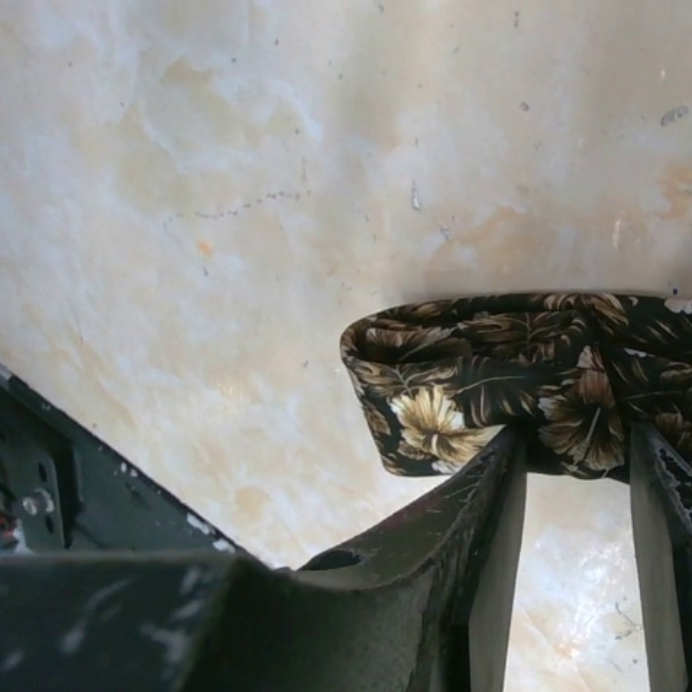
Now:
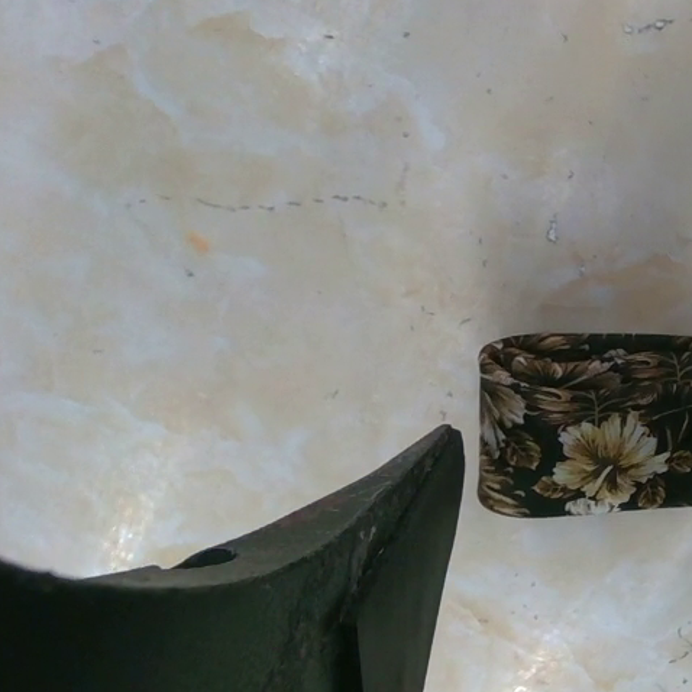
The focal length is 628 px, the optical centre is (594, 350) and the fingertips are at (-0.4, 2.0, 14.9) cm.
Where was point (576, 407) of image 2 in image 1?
[388, 381]
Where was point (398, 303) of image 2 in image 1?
[327, 281]
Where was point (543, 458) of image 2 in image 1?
[390, 425]
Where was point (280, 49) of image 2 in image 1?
[209, 80]
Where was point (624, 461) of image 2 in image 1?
[443, 431]
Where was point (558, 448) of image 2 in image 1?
[394, 417]
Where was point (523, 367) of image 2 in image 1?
[373, 339]
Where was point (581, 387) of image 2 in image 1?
[419, 356]
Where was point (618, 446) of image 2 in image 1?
[432, 418]
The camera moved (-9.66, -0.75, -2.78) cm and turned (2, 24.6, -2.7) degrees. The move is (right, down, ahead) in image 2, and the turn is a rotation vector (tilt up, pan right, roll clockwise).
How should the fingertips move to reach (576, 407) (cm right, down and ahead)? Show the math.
Same point in image 1: (388, 381)
Lens distortion: small
Corrected for the turn = (388, 381) rotated by (-2, -24.6, 2.7) degrees = (10, 395)
Disparity in x = 10 - 576 = -566 px
Pixels from centre = 10 - 594 = -584 px
Depth = (focal length * move right - pixels from centre * move ahead) / disparity = (628 * (-9.66) - (-584) * (-2.78)) / (-566) = (-6066.48 - 1623.52) / (-566) = -7690 / (-566) = 13.6 cm
Right of the camera = (x - centre x) * depth / focal length = (576 - 594) * 13.6 / 628 = -0.4 cm
Down from the camera = (y - centre y) * depth / focal length = (407 - 350) * 13.6 / 628 = 1.2 cm
Offset = (right, down, depth) - fingertips = (-0.4, 1.2, 13.6) - (-0.4, 2.0, 14.9) = (0.0, -0.8, -1.3) cm
Between the fingers? maybe
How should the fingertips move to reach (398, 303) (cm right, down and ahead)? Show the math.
Same point in image 1: (327, 281)
Lens distortion: small
Corrected for the turn = (327, 281) rotated by (-2, -24.6, 2.7) degrees = (-87, 258)
Disparity in x = -87 - 398 = -485 px
Pixels from centre = -87 - 594 = -681 px
Depth = (focal length * move right - pixels from centre * move ahead) / disparity = (628 * (-9.66) - (-681) * (-2.78)) / (-485) = (-6066.48 - 1893.18) / (-485) = -7959.66 / (-485) = 16.4 cm
Right of the camera = (x - centre x) * depth / focal length = (398 - 594) * 16.4 / 628 = -5.1 cm
Down from the camera = (y - centre y) * depth / focal length = (303 - 350) * 16.4 / 628 = -1.2 cm
Offset = (right, down, depth) - fingertips = (-5.1, -1.2, 16.4) - (-0.4, 2.0, 14.9) = (-4.7, -3.2, 1.5) cm
Between the fingers? no
